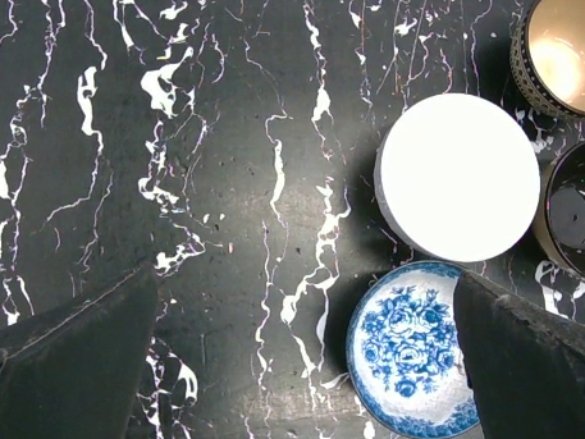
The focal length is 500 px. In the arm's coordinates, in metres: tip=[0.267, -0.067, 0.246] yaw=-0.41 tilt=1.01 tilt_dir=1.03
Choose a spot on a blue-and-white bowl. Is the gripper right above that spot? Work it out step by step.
Blue-and-white bowl: at (405, 361)
Where the gripper would land: (249, 275)
Offset right in the image ≈ 0.117 m
Offset up in the image ≈ -0.065 m
Image right, in the arm's axes = (cos(yaw), sin(yaw)) = (cos(-0.41), sin(-0.41)) = (0.917, -0.399)
Image up, in the arm's axes = (-sin(yaw), cos(yaw)) = (0.399, 0.917)
Move = offset right × image right + offset up × image up = 0.117 × (0.917, -0.399) + (-0.065) × (0.399, 0.917) = (0.081, -0.106) m
New position = tip + move = (0.267, -0.067) + (0.081, -0.106) = (0.348, -0.173) m
Distance to move = √(0.081² + (-0.106)²) = 0.133 m
Lined up (within 0.02 m)? 0.133 ≥ 0.02, so no
